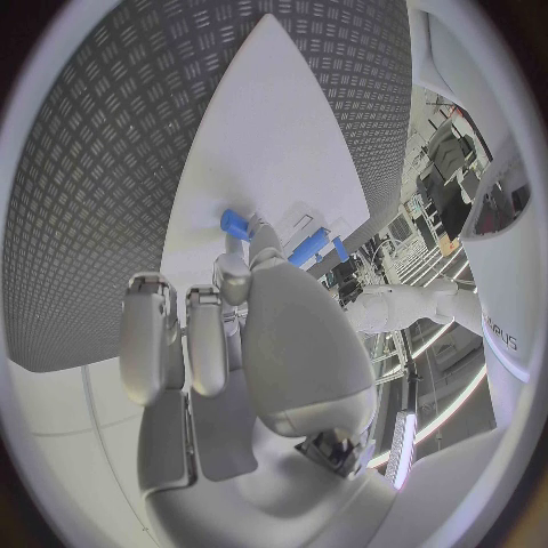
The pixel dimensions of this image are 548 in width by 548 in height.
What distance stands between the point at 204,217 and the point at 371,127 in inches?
6.26

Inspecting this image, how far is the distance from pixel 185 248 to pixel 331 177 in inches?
5.87

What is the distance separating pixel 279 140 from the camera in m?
0.084

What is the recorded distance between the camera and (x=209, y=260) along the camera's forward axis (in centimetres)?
15.6

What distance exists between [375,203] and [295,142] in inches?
10.58

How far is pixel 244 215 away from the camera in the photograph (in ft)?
0.414

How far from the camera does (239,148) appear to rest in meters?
0.078

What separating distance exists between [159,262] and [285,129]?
0.443 ft

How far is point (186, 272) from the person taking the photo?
15.2 centimetres

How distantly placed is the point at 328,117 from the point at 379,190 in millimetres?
210

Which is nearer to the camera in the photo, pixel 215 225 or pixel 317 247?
pixel 215 225

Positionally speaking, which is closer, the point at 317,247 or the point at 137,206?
the point at 137,206

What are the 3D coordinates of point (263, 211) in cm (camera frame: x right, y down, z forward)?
(-0.5, -4.3, 13.4)

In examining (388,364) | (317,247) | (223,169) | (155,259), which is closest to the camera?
(223,169)

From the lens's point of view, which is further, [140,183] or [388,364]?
[388,364]

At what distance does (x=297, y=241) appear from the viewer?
7.89 inches

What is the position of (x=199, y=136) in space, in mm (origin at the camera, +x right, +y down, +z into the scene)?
(-36, -56, 63)

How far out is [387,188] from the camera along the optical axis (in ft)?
0.758

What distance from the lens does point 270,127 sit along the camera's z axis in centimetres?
7.4

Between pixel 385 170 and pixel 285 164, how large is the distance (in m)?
0.183

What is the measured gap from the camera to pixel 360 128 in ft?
0.315

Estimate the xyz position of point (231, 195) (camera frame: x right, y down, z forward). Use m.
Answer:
(-0.027, -0.044, 0.103)

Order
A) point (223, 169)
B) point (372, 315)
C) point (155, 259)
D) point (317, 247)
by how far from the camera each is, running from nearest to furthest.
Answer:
point (223, 169), point (155, 259), point (317, 247), point (372, 315)
